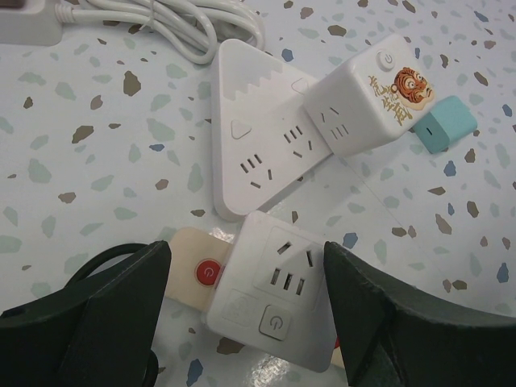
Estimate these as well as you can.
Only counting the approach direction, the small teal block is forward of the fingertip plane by 0.16 m.
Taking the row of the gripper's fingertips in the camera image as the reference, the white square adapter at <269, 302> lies below it.
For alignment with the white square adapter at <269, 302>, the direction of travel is right.
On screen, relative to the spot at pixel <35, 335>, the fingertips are higher.
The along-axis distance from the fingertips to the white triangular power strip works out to 0.10 m.
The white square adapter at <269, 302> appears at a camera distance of 0.14 m.
